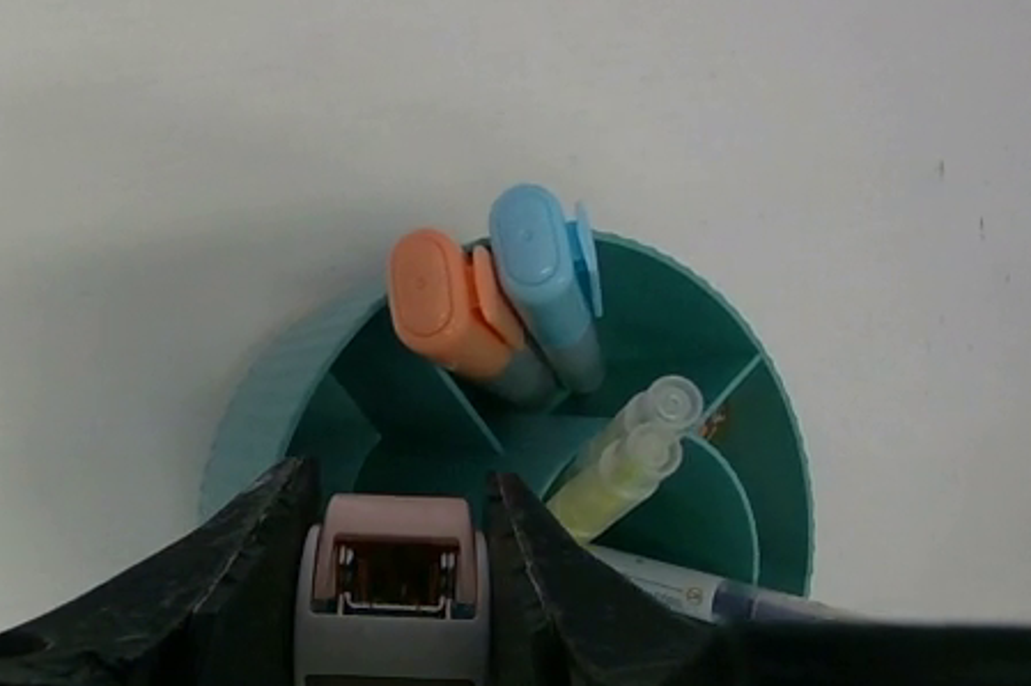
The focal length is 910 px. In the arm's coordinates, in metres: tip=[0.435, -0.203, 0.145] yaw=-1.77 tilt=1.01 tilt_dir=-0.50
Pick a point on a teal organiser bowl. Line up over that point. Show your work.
Teal organiser bowl: pixel (357, 375)
Spot straight below the gripper: (395, 489)
Gap right in the picture ~ 0.024 m (measured parallel to the ground, though from here the point appears left of the landing spot)
Gap up in the picture ~ 0.025 m
Picture right, in the arm's axes = (cos(yaw), sin(yaw)) = (cos(-1.77), sin(-1.77)) = (-0.198, -0.980)
Picture up, in the arm's axes = (-sin(yaw), cos(yaw)) = (0.980, -0.198)
Move = gap right * picture right + gap up * picture up = 0.024 * (-0.198, -0.980) + 0.025 * (0.980, -0.198) = (0.020, -0.028) m
New position = tip + move = (0.435, -0.203) + (0.020, -0.028) = (0.455, -0.231) m
Distance to move = sqrt(0.020**2 + (-0.028)**2) = 0.034 m
Lined up to begin with (within 0.02 m)? 0.034 >= 0.02, so no
